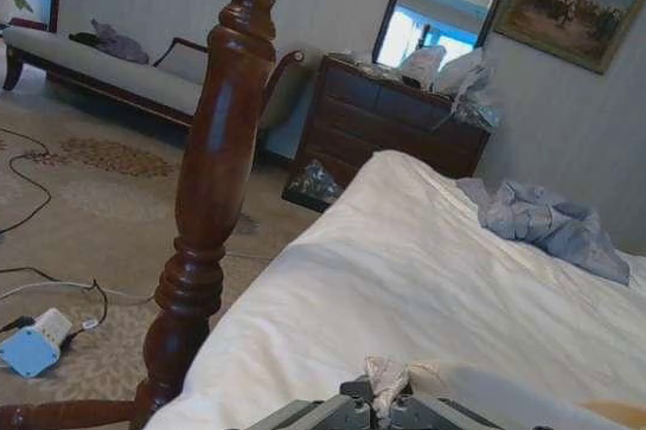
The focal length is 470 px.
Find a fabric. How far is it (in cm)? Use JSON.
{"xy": [398, 276], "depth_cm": 62.4}
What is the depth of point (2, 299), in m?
1.267
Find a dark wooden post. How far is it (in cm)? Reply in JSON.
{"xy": [217, 164], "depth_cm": 64.2}
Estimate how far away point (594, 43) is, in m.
3.106
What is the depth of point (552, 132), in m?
3.347
